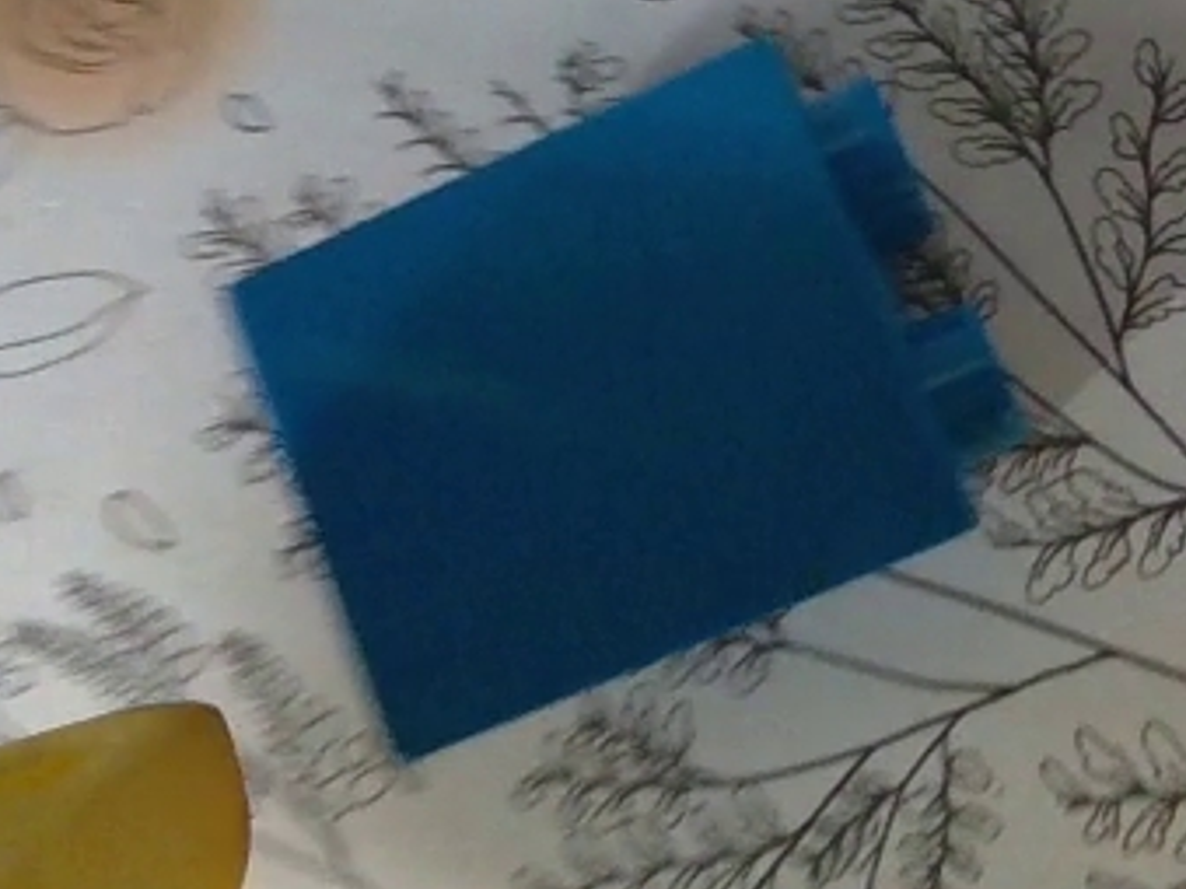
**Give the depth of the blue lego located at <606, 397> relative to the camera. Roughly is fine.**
roughly 8 cm

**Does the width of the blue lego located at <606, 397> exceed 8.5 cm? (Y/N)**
N

